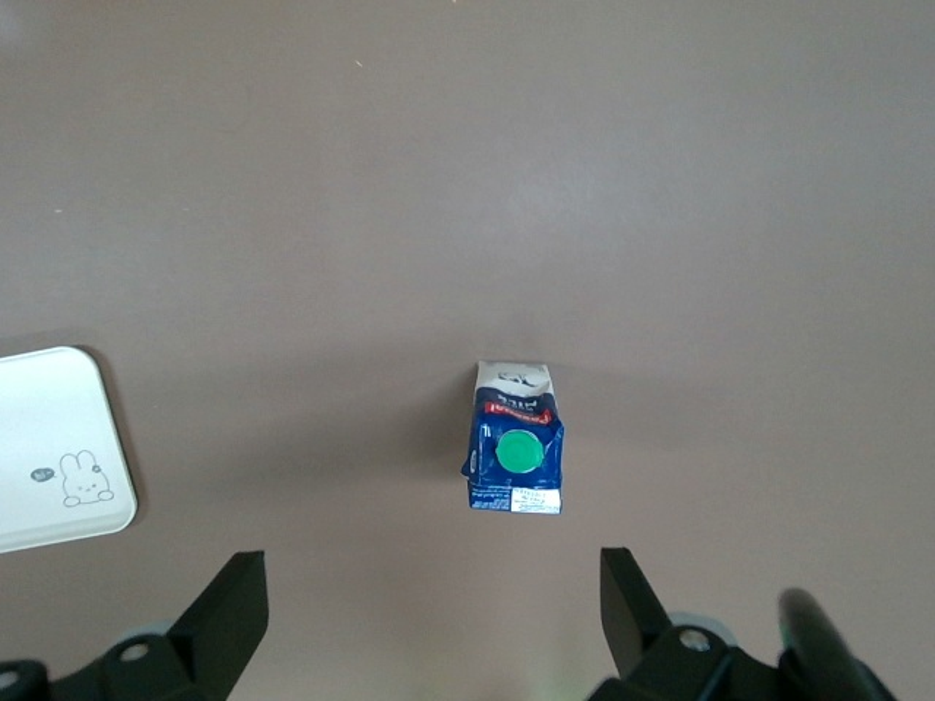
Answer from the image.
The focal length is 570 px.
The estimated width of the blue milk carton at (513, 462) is 70 mm.
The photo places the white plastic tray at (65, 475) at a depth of 640 mm.
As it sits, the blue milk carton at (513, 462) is 202 mm tall.
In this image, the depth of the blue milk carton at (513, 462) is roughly 429 mm.
